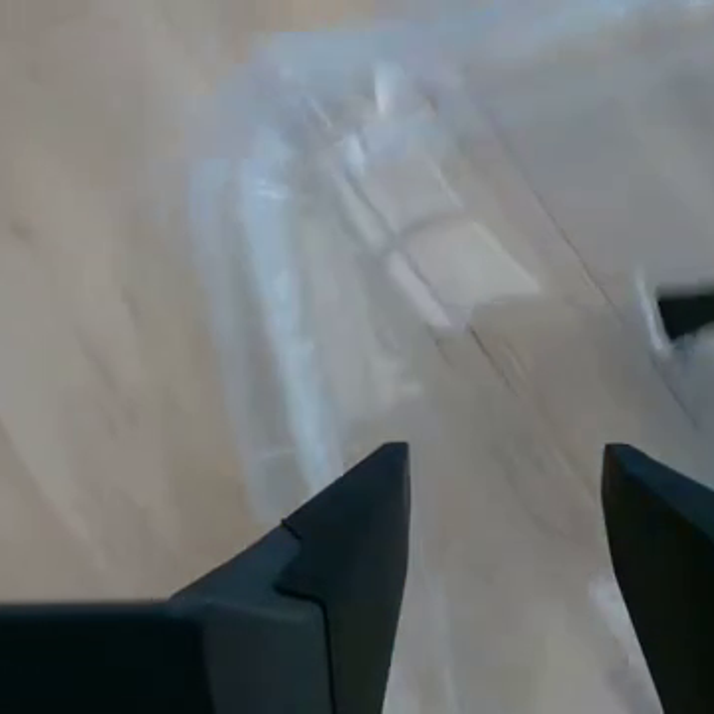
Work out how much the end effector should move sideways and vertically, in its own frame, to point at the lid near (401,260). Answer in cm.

2.2 left, 2.4 up

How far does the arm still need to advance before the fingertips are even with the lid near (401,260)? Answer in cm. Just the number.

5.5

